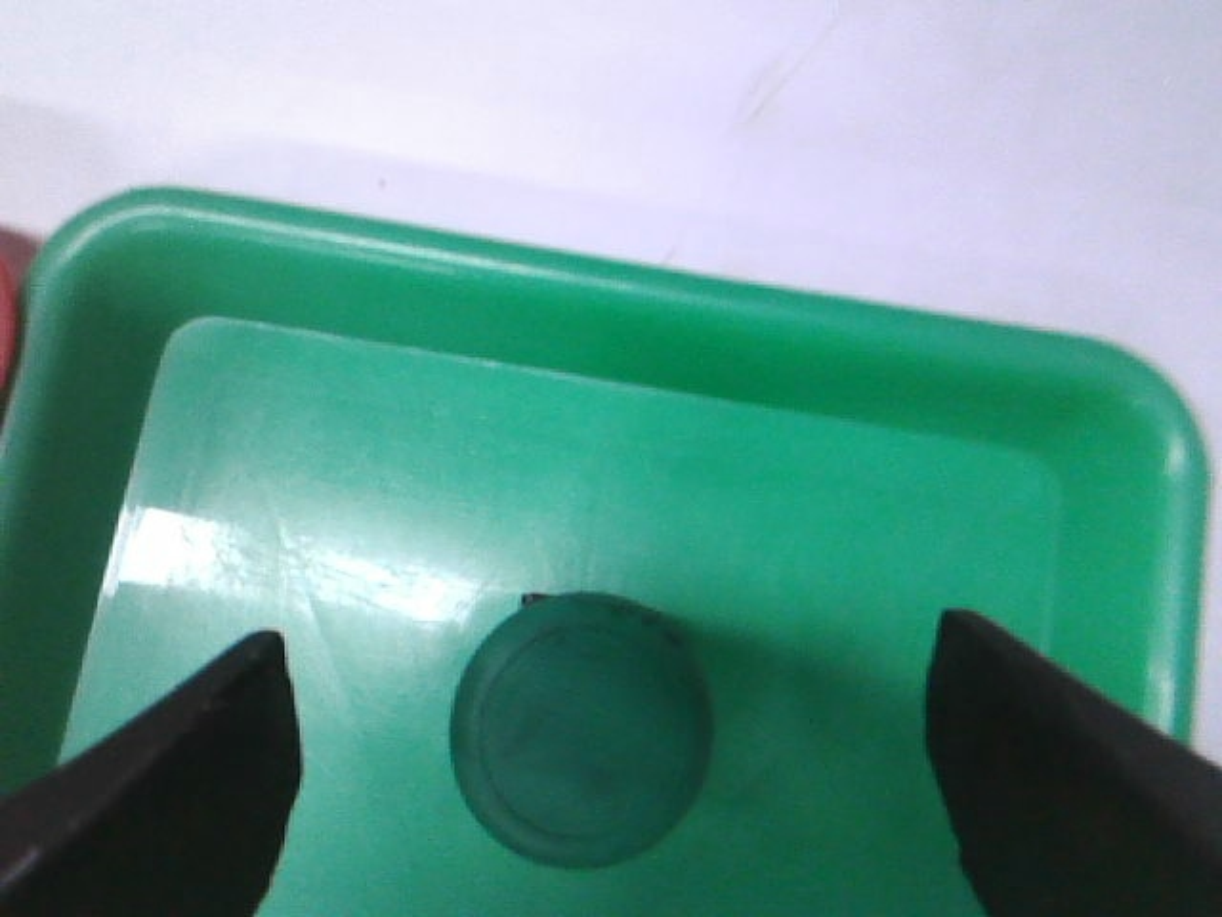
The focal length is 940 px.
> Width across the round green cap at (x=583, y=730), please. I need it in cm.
4.0 cm.
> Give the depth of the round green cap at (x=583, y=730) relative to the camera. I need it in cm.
14.1 cm.
